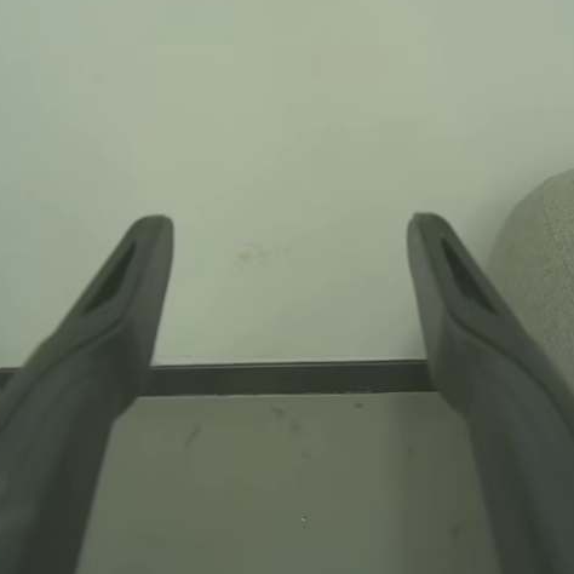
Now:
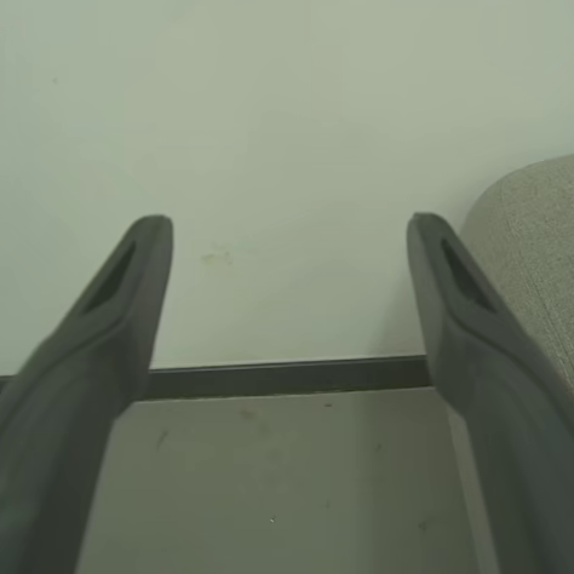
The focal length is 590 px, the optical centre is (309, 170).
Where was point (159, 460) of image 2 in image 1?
[190, 456]
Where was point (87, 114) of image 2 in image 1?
[126, 112]
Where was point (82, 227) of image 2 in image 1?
[119, 223]
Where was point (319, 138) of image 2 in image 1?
[355, 139]
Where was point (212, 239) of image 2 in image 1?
[246, 238]
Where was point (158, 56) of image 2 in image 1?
[196, 56]
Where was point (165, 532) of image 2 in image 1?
[196, 527]
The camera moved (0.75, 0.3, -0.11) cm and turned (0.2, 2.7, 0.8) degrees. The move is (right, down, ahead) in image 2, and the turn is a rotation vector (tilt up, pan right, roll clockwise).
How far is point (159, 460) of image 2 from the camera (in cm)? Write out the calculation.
In image 1: (190, 456)
Lens distortion: small
Corrected for the turn = (190, 456) rotated by (-0.2, -2.7, -0.8) degrees = (165, 463)
Parallax in x = 165 - 159 = 6 px, too small to triangulate
Depth: about 65.0 cm
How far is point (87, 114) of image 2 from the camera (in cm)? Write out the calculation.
In image 1: (126, 112)
Lens distortion: small
Corrected for the turn = (126, 112) rotated by (-0.2, -2.7, -0.8) degrees = (94, 116)
Parallax in x = 94 - 87 = 7 px, too small to triangulate
Depth: about 55.3 cm
